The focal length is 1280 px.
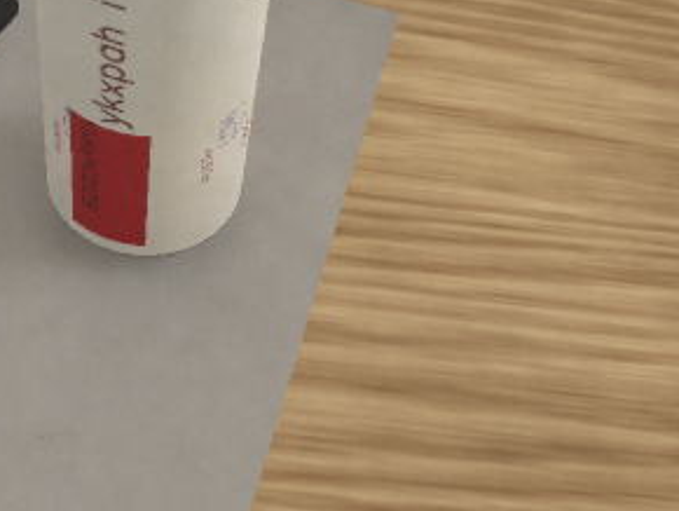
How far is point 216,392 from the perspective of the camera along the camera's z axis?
12.69 inches

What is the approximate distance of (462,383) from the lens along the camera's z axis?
336mm

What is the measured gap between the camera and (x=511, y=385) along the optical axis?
0.338 m

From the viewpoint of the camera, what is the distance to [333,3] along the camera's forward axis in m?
0.407
